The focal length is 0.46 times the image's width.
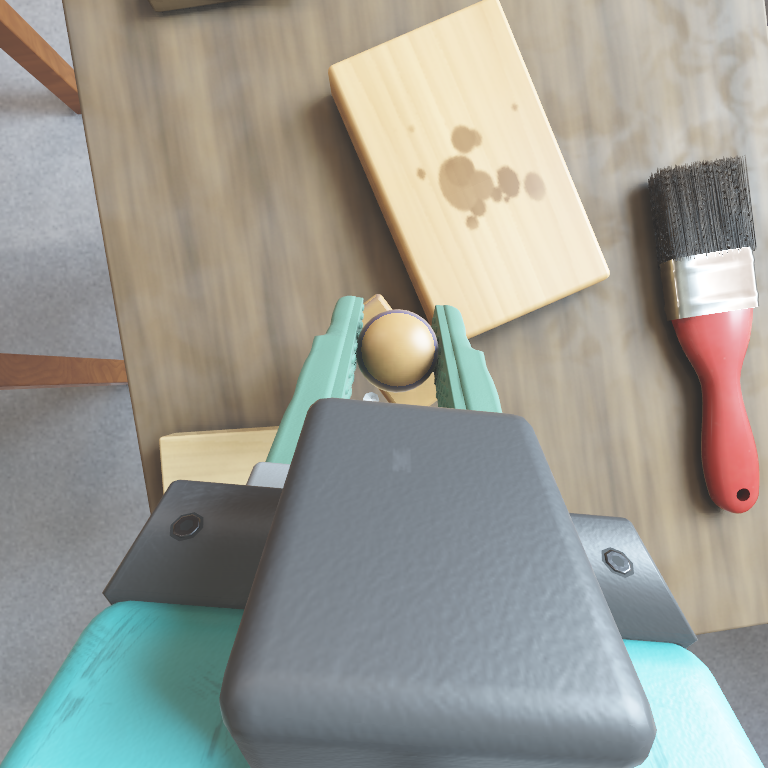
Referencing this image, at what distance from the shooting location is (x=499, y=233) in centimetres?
22.1

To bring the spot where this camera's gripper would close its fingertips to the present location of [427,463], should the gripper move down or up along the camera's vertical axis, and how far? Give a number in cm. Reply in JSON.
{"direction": "down", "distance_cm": 3.8}

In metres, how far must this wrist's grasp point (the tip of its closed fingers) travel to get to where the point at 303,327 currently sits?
0.096

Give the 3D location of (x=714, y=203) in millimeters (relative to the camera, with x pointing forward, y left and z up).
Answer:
(228, -203, 111)

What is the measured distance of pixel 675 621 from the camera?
0.052 metres

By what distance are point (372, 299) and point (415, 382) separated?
2.72 inches

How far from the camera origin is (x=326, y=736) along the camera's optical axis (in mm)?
25

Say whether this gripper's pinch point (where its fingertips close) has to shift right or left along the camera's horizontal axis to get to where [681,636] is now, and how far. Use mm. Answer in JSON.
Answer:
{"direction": "right", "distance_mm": 34}

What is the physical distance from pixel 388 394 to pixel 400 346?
6.4cm

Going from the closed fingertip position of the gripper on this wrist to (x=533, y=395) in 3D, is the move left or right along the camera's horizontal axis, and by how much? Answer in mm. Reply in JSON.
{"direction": "right", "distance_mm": 93}

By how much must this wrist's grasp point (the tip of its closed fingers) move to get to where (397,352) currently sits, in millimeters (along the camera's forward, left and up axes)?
(-40, 1, -19)

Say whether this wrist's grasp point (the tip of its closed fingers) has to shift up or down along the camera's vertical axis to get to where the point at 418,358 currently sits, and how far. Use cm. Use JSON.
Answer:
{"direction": "down", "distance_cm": 2.0}

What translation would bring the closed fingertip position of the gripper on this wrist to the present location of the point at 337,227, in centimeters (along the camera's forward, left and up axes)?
(7.5, 3.6, 7.2)

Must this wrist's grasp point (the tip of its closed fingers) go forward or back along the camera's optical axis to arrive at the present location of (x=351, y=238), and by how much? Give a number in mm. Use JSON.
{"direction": "forward", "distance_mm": 75}

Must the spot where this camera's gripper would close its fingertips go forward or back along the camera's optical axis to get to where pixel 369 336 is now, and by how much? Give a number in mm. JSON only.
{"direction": "back", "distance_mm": 35}

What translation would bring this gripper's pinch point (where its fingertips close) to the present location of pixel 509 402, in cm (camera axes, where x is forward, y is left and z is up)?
(8.0, -7.7, -4.2)

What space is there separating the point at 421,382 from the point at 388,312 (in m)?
0.028

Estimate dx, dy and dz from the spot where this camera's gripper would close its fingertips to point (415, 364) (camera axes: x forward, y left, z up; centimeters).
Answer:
(-3.6, -0.5, -2.3)

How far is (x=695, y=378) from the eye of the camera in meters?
0.247

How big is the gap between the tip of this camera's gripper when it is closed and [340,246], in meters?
0.102
